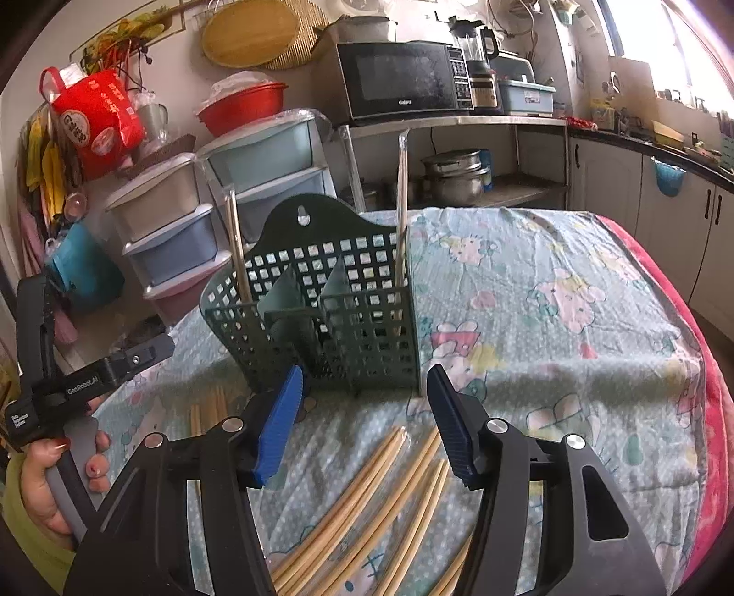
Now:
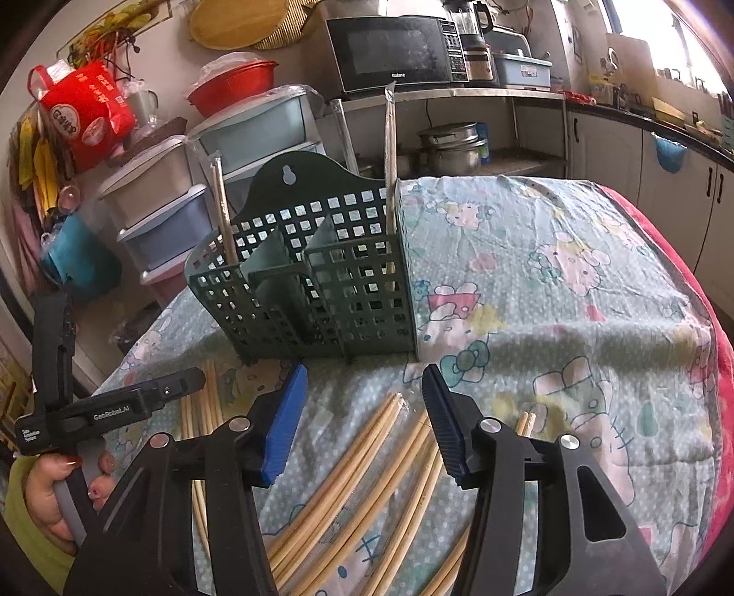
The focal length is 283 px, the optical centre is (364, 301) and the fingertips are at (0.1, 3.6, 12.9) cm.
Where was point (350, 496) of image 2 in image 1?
[357, 518]
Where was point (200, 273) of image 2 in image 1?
[216, 308]
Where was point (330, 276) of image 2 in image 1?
[342, 320]
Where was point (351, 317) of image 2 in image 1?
[360, 356]
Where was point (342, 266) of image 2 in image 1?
[355, 312]
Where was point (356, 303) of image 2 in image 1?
[365, 344]
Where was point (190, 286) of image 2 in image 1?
[204, 316]
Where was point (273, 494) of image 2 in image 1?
[284, 516]
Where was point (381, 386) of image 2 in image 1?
[386, 419]
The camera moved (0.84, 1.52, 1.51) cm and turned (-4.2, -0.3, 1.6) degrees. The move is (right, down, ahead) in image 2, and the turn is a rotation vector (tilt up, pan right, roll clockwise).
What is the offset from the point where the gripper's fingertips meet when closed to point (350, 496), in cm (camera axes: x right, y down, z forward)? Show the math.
Match in image 1: (357, 518)
Lens distortion: too large to triangulate
Depth by eye ≈ 14.4 cm
Right of the camera ≈ -0.8 cm
Down from the camera ≈ 12.0 cm
From the fingertips = (right, down, depth) - fingertips = (-0.8, 12.0, 14.4) - (0.1, 3.6, 12.9) = (-0.9, 8.4, 1.5) cm
Between the fingers? no
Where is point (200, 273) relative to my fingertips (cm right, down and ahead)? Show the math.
Match in image 1: (216, 308)
Lens distortion: too large to triangulate
Depth by eye ≈ 19.7 cm
Right of the camera ≈ -13.0 cm
Down from the camera ≈ -2.2 cm
From the fingertips = (right, down, depth) - fingertips = (-13.0, -2.2, 19.7) - (0.1, 3.6, 12.9) = (-13.1, -5.8, 6.8) cm
Between the fingers? no
